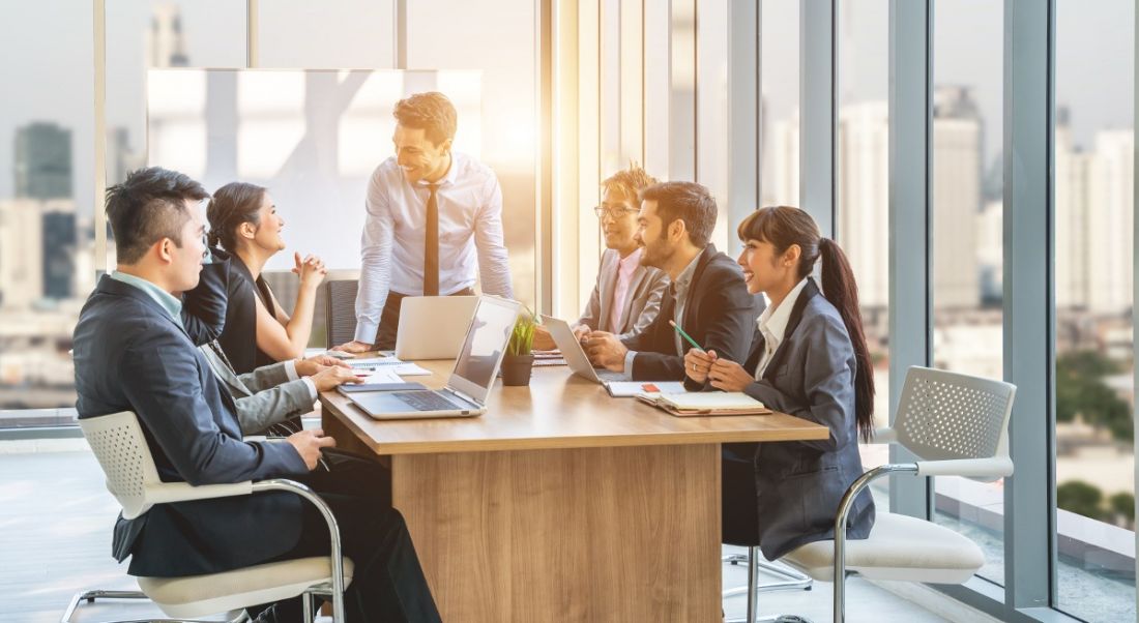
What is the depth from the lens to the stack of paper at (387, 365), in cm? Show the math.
Opposite edges: (345, 361), (431, 372)
Real size across the view ≈ 30.9 cm
Apparent size = √((431 - 345)² + (372 - 361)²) = 87 px
Focal length ≈ 1150 px
Distance = focal length · real size / apparent size = 1150 · 30.9 / 87 = 408.4 cm
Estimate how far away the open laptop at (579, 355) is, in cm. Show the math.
Opposite edges: (541, 317), (610, 381)
Real size across the view ≈ 31.1 cm
Apparent size = √((610 - 541)² + (381 - 317)²) = 94 px
Distance = focal length · real size / apparent size = 1150 · 31.1 / 94 = 380.5 cm
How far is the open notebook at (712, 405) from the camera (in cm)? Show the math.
Opposite edges: (645, 403), (762, 404)
Real size across the view ≈ 30.0 cm
Apparent size = √((762 - 645)² + (404 - 403)²) = 117 px
Distance = focal length · real size / apparent size = 1150 · 30.0 / 117 = 294.9 cm
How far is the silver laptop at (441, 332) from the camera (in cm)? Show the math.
Opposite edges: (398, 324), (471, 324)
Real size across the view ≈ 28.7 cm
Apparent size = 471 - 398 = 73 px
Distance = focal length · real size / apparent size = 1150 · 28.7 / 73 = 452.1 cm
